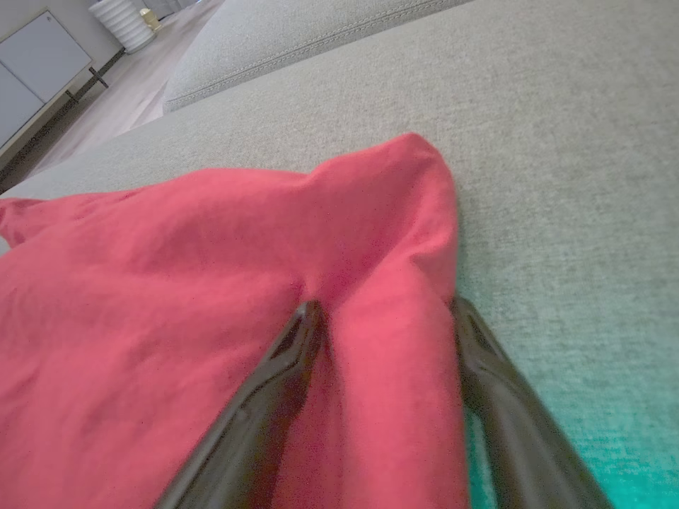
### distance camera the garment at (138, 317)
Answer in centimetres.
Approximately 10.4 centimetres.

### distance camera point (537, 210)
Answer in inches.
The depth is 4.0 inches.

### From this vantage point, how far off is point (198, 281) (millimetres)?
Roughly 109 millimetres.

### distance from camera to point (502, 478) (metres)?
0.060 metres, roughly.

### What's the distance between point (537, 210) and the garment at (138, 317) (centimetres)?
Straight line: 12.2 centimetres.

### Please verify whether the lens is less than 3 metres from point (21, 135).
yes

